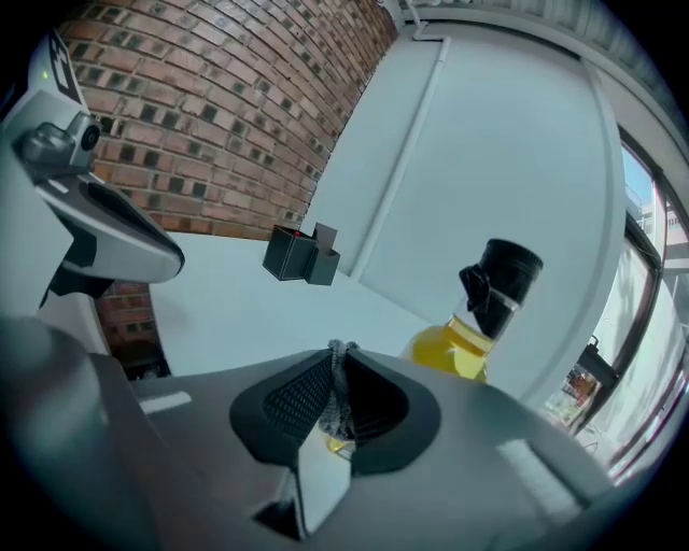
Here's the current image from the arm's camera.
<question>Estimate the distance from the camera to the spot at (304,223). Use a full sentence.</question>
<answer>The distance between the lens and the spot at (304,223) is 80.0 centimetres.</answer>
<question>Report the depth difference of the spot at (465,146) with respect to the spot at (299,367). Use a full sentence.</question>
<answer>The spot at (465,146) is more remote from the camera than the spot at (299,367) by 35.4 centimetres.</answer>
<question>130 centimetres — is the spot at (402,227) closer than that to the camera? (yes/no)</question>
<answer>Yes.</answer>
